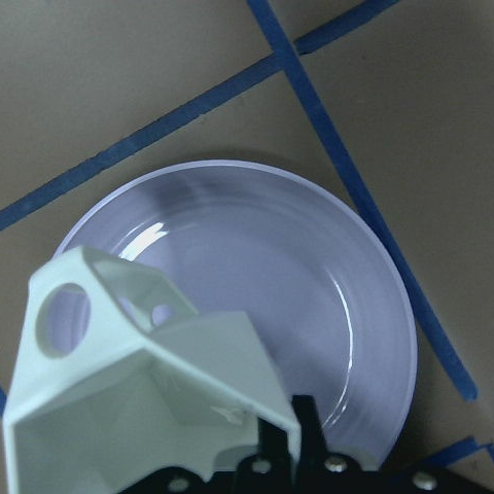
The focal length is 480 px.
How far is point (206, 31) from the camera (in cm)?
25.5
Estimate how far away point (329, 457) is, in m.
0.12
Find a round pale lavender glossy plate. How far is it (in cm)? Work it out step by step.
Pixel: (252, 239)
Edge pixels: (134, 181), (414, 379)
Span in the image = sqrt((414 - 134)**2 + (379 - 181)**2) = 343 px
Physical span ~ 17.2 cm
Distance from the camera = focal length * physical span / span in the image = 480 * 17.2 / 343 = 24.1 cm
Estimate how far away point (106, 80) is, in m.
0.26
